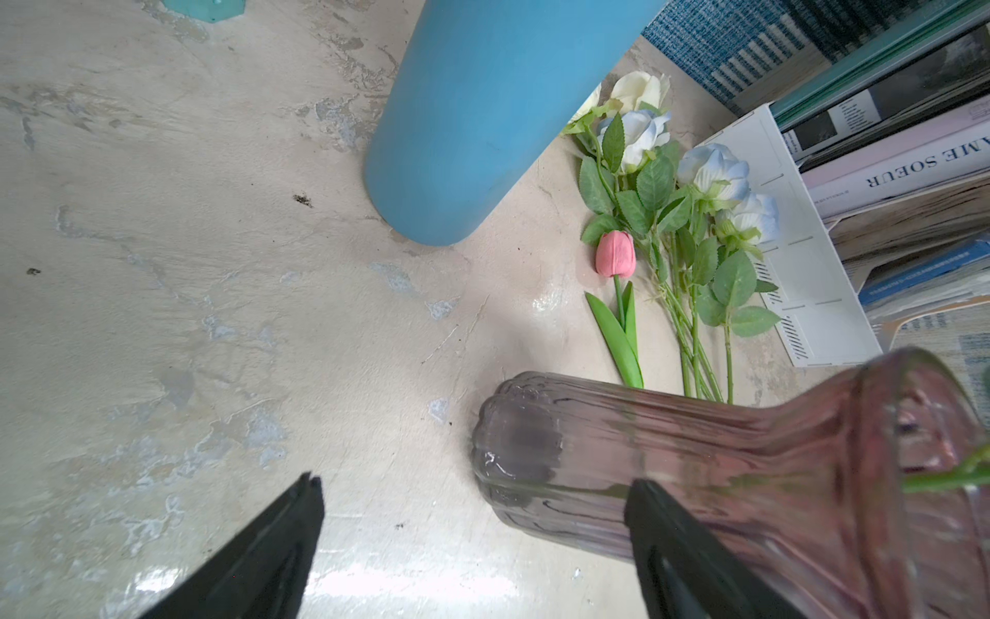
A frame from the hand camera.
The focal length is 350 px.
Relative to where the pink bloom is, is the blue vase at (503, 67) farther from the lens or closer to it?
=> closer
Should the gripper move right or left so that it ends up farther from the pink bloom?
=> left
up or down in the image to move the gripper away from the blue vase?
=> down
